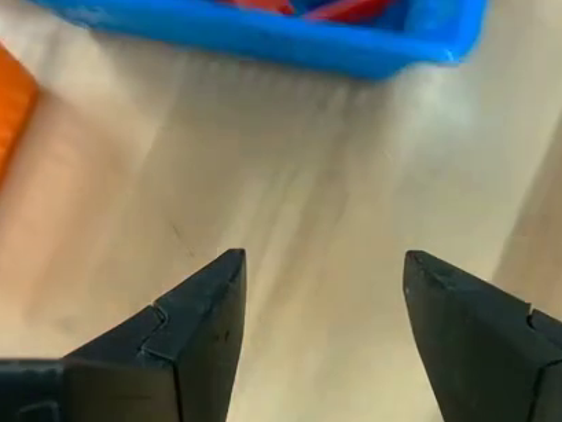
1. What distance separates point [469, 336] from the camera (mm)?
76mm
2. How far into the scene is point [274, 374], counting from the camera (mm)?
162mm
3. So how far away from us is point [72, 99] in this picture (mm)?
173mm
